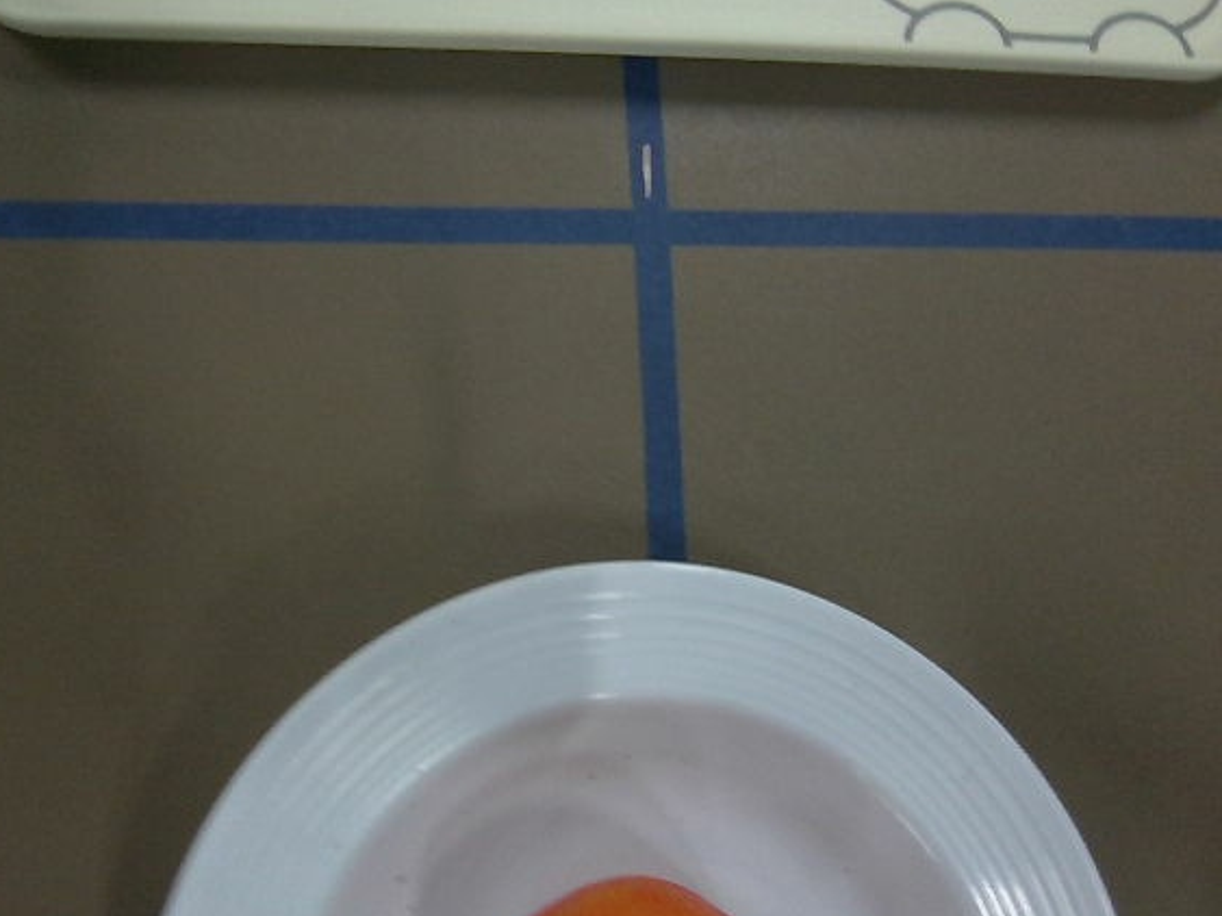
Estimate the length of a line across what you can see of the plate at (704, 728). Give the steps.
True span ~ 17.8 cm
Edges: (231, 783), (1047, 783)
Apparent span = 1047 - 231 = 816 px
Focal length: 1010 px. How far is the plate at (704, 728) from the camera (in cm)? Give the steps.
Depth = focal length * true span / apparent span = 1010 * 17.8 / 816 = 22.0 cm
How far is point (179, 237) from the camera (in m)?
0.265
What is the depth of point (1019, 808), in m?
0.224
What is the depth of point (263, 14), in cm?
26.8
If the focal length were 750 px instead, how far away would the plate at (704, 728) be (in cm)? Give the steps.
Depth = focal length * true span / apparent span = 750 * 17.8 / 816 = 16.4 cm
